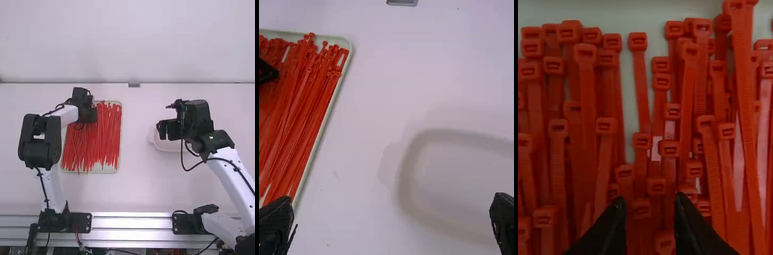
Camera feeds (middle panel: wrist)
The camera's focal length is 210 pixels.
Determine whether the surface at (509,231) is located at a distance greater than 60 millimeters from the camera.
A. No
B. Yes
=> B
Can you estimate how far the dish at (471,181) is from the surface at (509,231)?
A. 135 millimeters
B. 596 millimeters
C. 222 millimeters
D. 364 millimeters
=> C
Looking at this photo, what's the depth of the surface at (471,239)?
A. 266 millimeters
B. 527 millimeters
C. 2056 millimeters
D. 1040 millimeters
=> A
